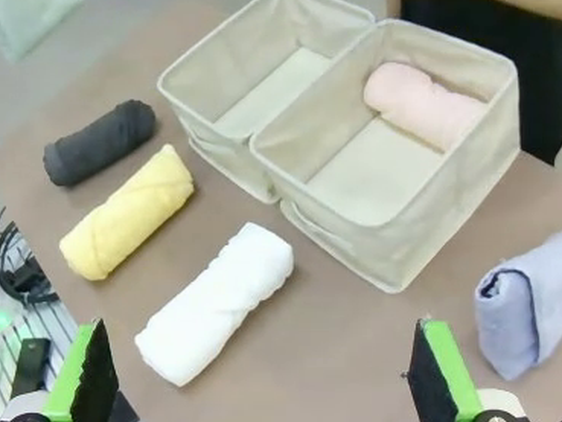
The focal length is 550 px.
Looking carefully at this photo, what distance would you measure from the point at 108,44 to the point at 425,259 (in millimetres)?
2698

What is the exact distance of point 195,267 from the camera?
758mm

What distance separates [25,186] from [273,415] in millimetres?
662

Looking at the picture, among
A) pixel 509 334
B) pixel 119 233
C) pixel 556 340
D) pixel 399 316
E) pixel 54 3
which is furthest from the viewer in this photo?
pixel 54 3

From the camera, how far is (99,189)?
2.962 ft

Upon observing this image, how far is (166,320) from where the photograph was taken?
0.634m

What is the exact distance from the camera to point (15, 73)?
3074mm

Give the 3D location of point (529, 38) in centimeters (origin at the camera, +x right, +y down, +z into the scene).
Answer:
(36.7, -24.8, 73.1)

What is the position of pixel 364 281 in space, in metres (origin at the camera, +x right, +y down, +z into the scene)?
(0.103, 0.086, 0.674)

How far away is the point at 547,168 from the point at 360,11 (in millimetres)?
343

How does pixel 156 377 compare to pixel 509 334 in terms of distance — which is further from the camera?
pixel 156 377

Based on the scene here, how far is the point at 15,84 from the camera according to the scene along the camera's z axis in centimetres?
298.9

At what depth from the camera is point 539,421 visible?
51.8 cm

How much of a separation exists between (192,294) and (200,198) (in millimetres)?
218

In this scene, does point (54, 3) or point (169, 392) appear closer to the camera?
point (169, 392)

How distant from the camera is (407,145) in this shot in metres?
0.762

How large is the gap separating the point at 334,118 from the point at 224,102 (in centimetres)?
22.9

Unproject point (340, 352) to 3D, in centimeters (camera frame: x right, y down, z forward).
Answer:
(7.0, 16.5, 63.2)

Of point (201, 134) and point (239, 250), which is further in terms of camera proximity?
point (201, 134)

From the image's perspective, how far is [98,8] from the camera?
3.200 metres

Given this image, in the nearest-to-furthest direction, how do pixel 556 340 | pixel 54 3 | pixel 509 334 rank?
1. pixel 509 334
2. pixel 556 340
3. pixel 54 3

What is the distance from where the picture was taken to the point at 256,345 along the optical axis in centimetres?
66.8

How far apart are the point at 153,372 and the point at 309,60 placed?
1.849 ft
